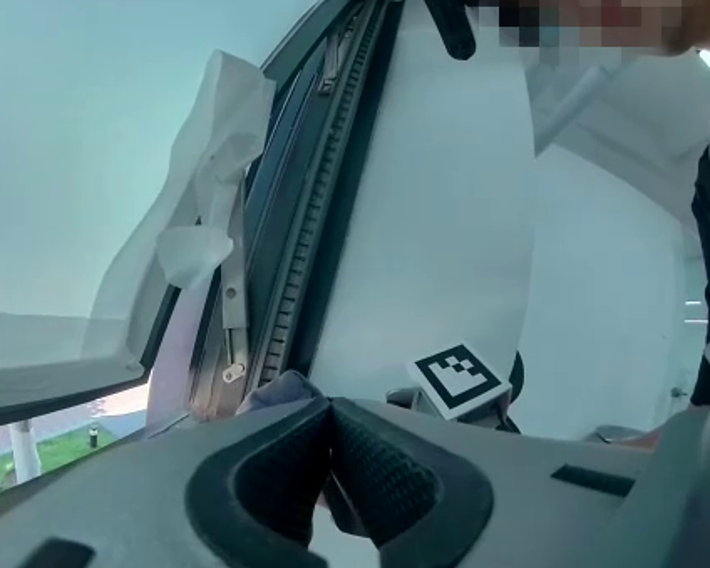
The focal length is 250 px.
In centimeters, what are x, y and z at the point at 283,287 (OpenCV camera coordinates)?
(-7.7, 0.4, 26.8)

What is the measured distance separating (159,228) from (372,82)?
1.169 feet

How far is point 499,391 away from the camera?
0.173 meters

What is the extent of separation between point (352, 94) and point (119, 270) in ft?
1.163

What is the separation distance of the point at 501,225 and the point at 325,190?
0.776ft

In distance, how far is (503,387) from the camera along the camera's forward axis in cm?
17.5

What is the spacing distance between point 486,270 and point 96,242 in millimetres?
431

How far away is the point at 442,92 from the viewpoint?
0.347 m

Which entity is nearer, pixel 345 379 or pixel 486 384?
pixel 486 384

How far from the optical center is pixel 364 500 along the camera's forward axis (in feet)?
0.275

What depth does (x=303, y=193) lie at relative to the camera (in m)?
0.270

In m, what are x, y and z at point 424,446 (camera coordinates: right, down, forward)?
(0.022, 0.050, 0.070)

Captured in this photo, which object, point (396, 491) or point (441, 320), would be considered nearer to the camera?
point (396, 491)

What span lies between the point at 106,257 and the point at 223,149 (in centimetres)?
16.3

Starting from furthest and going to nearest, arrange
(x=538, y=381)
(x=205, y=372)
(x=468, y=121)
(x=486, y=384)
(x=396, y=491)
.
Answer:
(x=538, y=381)
(x=468, y=121)
(x=205, y=372)
(x=486, y=384)
(x=396, y=491)

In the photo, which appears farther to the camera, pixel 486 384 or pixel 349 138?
pixel 349 138

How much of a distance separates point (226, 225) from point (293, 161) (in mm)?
118

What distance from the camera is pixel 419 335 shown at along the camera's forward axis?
0.300 m

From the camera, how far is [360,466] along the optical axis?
8.5 cm

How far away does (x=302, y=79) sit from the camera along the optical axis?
0.313m

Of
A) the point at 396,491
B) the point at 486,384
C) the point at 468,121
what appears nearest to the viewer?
the point at 396,491

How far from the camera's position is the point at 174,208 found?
0.682ft

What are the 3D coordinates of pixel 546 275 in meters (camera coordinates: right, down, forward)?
(0.829, -0.030, 0.972)
